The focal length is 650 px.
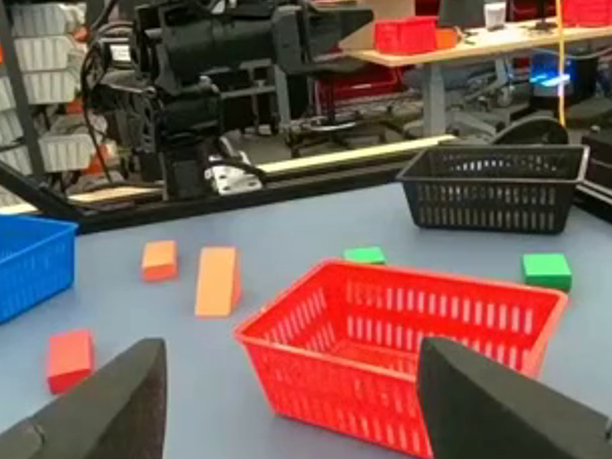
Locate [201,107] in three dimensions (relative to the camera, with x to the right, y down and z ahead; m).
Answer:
(-0.114, -0.132, 0.697)

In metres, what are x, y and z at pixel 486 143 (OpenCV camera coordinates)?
(0.206, -0.099, 0.785)

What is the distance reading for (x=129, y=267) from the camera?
1.998 feet

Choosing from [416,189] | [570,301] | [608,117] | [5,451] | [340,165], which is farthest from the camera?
[608,117]

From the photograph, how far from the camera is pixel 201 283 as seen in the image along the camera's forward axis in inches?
20.23

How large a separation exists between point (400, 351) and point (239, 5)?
38.2 centimetres

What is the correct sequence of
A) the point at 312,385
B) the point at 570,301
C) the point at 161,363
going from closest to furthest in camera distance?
the point at 161,363, the point at 312,385, the point at 570,301

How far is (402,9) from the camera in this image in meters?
2.711

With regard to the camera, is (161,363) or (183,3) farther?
(183,3)

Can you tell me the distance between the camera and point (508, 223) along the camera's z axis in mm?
589

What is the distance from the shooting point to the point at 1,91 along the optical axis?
257.0 cm

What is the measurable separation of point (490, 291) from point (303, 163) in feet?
1.737

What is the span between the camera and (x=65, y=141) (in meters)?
2.702

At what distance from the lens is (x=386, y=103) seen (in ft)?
14.806

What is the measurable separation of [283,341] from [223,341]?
0.283 feet

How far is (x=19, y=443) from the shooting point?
63 mm

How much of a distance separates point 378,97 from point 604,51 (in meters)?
1.361

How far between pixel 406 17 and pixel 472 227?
7.532 ft

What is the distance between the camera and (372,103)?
4.485 meters

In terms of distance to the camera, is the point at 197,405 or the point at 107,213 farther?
the point at 107,213

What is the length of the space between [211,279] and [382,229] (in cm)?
19.5

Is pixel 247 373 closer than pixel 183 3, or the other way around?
pixel 247 373

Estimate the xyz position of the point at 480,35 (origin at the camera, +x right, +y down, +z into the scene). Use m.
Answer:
(0.690, -0.780, 2.733)
